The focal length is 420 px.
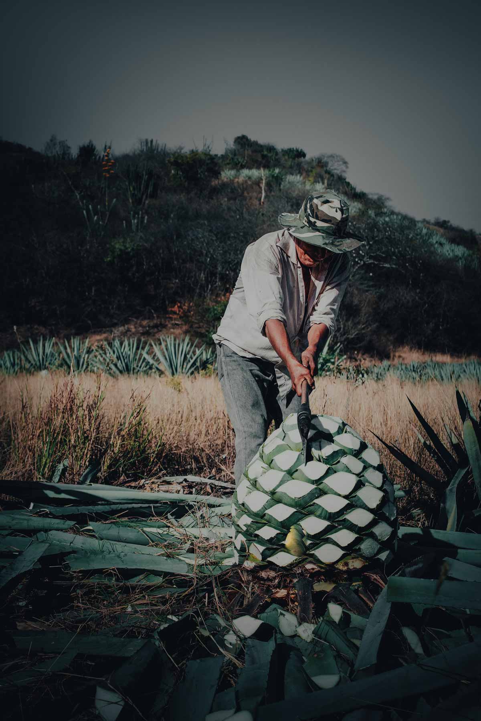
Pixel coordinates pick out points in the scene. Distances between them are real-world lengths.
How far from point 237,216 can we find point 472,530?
1825 cm

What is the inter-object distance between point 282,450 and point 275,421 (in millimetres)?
1386

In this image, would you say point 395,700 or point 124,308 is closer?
point 395,700

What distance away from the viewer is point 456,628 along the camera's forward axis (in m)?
0.94

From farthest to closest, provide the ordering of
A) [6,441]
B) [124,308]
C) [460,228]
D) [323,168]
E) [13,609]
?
[460,228] > [323,168] > [124,308] > [6,441] > [13,609]

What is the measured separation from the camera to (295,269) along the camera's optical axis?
7.47 feet

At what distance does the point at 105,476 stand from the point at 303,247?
68.9 inches

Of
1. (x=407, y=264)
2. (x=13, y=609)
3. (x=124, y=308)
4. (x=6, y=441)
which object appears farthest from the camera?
(x=407, y=264)

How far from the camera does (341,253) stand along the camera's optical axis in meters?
2.12

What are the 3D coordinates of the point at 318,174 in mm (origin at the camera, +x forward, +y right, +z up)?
(26703, 4910, 11761)

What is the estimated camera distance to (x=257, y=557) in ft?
3.70

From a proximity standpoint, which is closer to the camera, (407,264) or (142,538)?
(142,538)

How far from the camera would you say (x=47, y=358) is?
27.3ft

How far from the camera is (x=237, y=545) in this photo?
3.92ft

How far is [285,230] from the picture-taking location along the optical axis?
2.21 m

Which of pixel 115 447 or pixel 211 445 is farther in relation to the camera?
pixel 211 445

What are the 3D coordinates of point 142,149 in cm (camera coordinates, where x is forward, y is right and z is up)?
(2866, -668, 1436)

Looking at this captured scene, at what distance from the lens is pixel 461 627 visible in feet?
3.07

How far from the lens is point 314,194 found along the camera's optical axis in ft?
6.84

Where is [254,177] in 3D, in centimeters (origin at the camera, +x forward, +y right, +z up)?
(2611, 88, 1135)

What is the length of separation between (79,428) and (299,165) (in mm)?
30228

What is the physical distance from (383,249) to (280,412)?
1794cm

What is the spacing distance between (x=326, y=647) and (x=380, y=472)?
0.44 m
